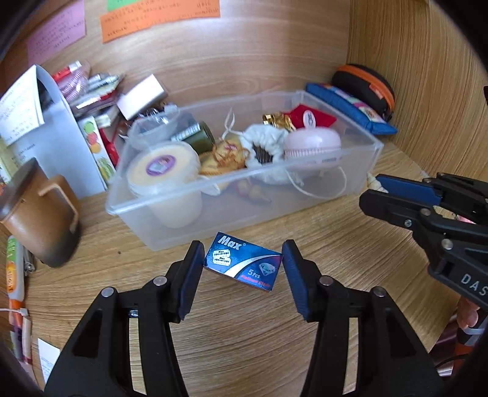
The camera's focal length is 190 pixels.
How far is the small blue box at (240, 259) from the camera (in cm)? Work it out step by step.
Physical size ≈ 4.6 cm
Opposite edges: (209, 249), (277, 273)
Apparent size = √((277 − 209)² + (273 − 249)²) = 72 px
Depth = focal length × physical size ÷ apparent size = 190 × 4.6 ÷ 72 = 12.1 cm
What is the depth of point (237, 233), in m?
0.180
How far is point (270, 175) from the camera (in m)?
0.135
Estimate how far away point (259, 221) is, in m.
0.184
